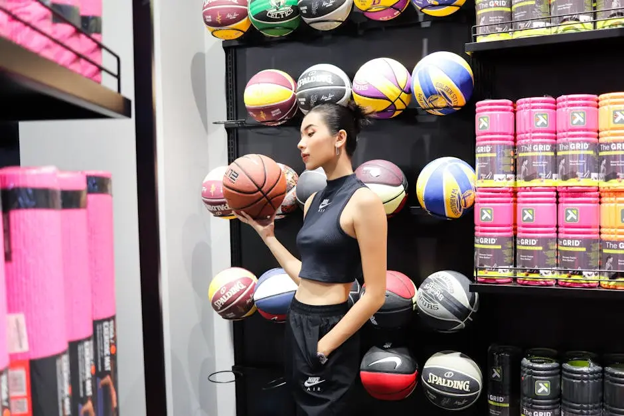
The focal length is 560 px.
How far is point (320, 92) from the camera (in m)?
2.928
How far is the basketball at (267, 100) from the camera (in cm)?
304.9
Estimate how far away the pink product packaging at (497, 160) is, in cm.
251.4
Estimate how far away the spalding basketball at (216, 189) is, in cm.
304.9
